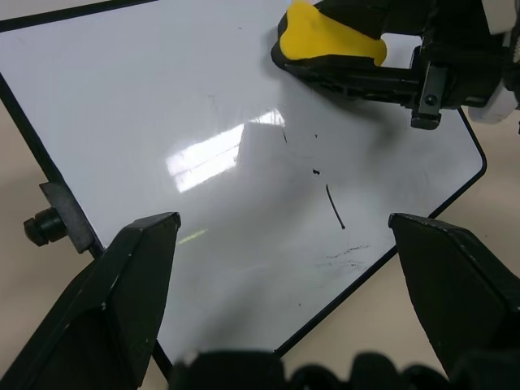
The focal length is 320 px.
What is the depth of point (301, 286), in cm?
15.9
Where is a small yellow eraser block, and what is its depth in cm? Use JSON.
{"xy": [313, 36], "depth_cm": 17.9}
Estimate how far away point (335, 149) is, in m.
0.180
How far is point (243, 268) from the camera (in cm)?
14.6
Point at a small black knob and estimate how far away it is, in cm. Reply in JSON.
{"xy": [45, 227], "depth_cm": 10.7}
